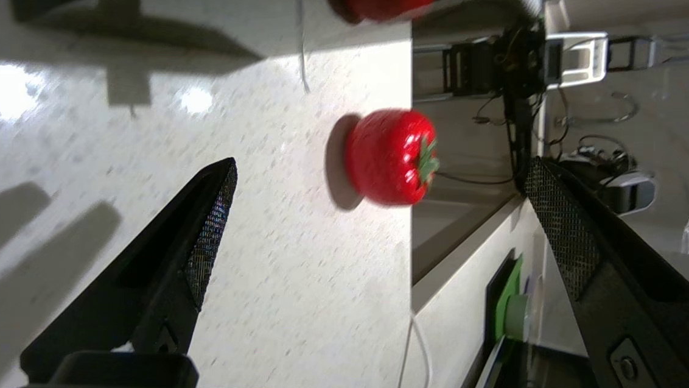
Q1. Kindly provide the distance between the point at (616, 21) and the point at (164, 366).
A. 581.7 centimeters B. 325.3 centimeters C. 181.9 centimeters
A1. C.

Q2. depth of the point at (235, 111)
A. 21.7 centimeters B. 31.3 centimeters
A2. A.

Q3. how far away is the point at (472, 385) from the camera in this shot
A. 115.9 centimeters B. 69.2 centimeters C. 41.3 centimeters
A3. B.

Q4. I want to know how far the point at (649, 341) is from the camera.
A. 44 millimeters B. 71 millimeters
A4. B.

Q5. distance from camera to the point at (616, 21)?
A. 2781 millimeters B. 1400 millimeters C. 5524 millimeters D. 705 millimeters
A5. B.

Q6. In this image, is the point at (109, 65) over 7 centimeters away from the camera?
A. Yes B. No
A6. A.

